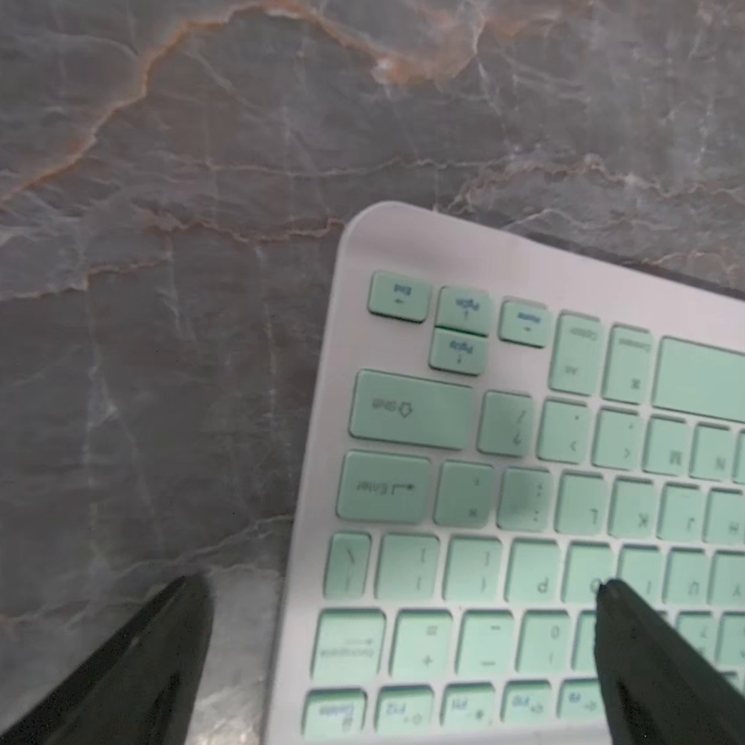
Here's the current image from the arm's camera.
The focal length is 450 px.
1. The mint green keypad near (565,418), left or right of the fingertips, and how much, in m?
0.045 right
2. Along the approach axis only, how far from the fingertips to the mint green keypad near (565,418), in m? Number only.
0.039
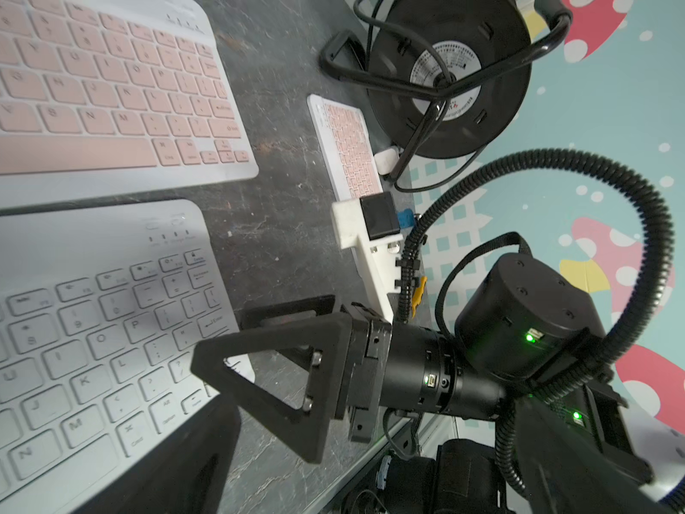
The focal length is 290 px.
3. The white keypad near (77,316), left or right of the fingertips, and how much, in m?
0.165 left
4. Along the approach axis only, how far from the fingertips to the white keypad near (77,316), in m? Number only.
0.064
